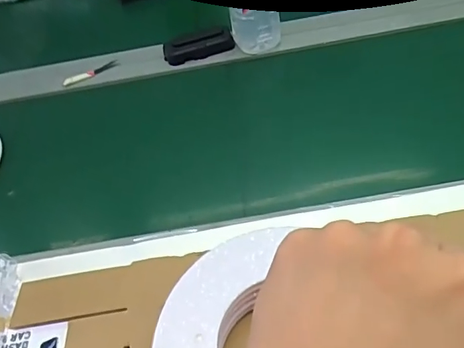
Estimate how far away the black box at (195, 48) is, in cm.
67.8
